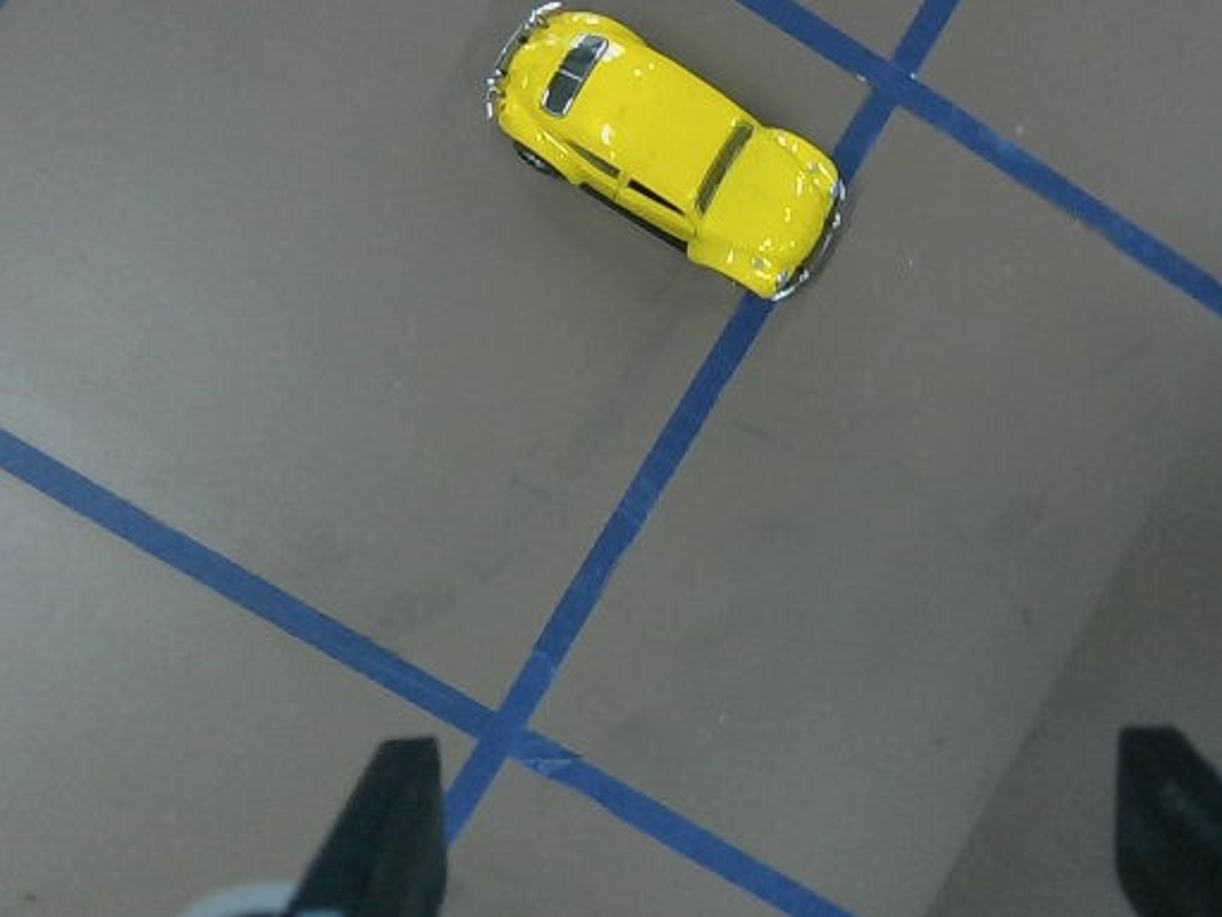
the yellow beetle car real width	46 millimeters.
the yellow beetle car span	116 millimeters.
